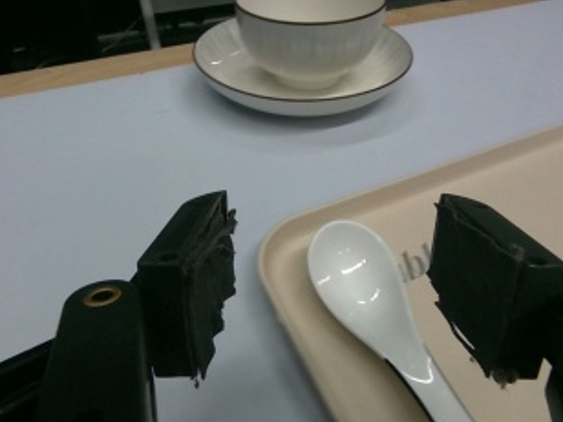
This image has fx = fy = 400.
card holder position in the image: No card holder in this image
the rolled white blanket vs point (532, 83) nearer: Can't see any rolled white blanket
